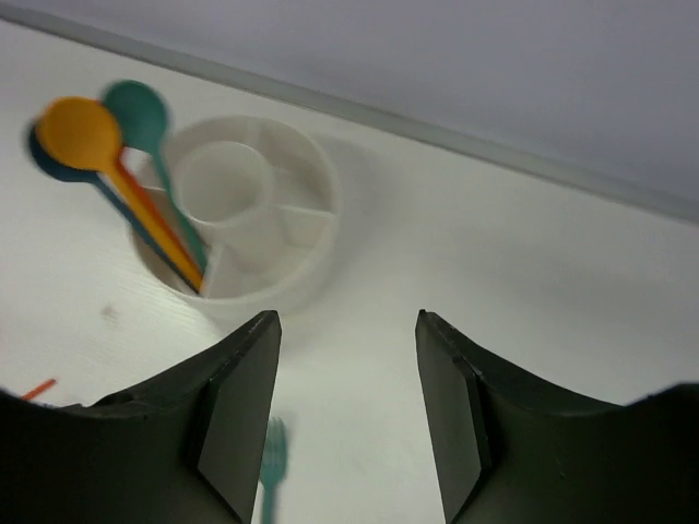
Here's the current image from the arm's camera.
Query: Need depth of the surface at (433, 96) from the camera. Tell me briefly.
Result: Approximately 420 mm.
Query: Distance of the surface at (265, 448) relative to the surface at (433, 96)? Answer in a sentence.
Result: That's roughly 350 mm.
Query: depth from camera for the surface at (265, 448)
Answer in a sentence.
Result: The camera is 328 mm from the surface at (265, 448).
Query: What distance is the surface at (694, 319) from the camera at? Tell me briefly.
Result: Close to 361 mm.
Query: Tell me how far it is between the surface at (85, 313) and the surface at (678, 207). Tell me briefly.
Result: roughly 558 mm
Query: What is the Euclidean distance between the surface at (694, 319) and the surface at (516, 507)? Tell me briefly.
Result: Around 400 mm, point to point.
Query: Camera distance of the surface at (516, 507)? Answer in a sentence.
Result: I'd estimate 66 mm.
Query: Camera distance of the surface at (85, 313)? Answer in a sentence.
Result: That's 369 mm.
